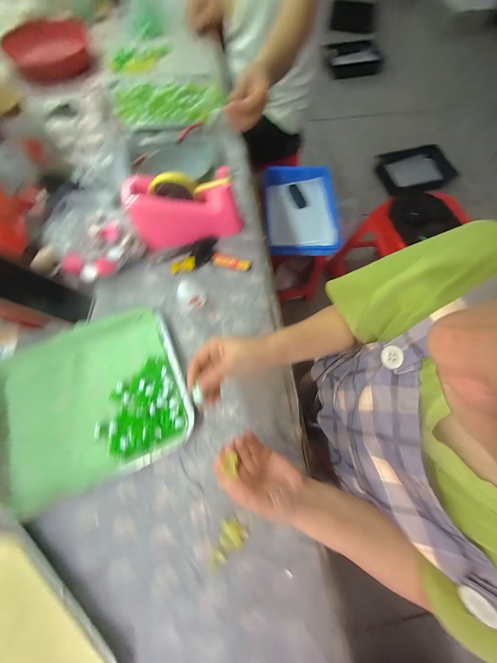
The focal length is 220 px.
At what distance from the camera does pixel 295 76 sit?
687 mm

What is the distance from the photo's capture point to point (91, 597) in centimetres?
29.0

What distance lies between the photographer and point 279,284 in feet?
3.65

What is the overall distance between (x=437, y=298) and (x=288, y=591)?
1.331ft

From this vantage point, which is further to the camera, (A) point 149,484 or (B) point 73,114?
(B) point 73,114

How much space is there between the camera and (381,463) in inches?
9.61

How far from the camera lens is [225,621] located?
0.29m

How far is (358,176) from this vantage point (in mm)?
1406

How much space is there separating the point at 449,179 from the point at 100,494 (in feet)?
6.75

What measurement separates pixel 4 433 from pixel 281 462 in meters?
0.41

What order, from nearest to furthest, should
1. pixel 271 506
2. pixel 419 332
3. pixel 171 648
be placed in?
1. pixel 419 332
2. pixel 271 506
3. pixel 171 648

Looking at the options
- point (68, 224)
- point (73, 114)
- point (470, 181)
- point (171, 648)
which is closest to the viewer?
point (171, 648)

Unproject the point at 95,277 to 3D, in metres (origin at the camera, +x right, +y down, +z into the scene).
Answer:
(-0.276, -0.097, 0.404)

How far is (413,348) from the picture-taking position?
214 millimetres

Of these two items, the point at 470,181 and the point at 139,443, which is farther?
the point at 470,181

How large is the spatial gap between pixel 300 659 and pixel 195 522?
7.85 inches

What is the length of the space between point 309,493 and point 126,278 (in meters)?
0.45

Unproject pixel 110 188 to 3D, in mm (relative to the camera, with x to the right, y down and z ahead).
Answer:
(-299, -309, 482)

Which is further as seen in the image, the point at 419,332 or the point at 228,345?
the point at 228,345

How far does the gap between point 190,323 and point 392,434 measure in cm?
33.6

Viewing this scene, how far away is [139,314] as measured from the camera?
416mm

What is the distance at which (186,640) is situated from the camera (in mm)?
285

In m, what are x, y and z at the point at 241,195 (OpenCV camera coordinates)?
(-0.015, -0.299, 0.493)
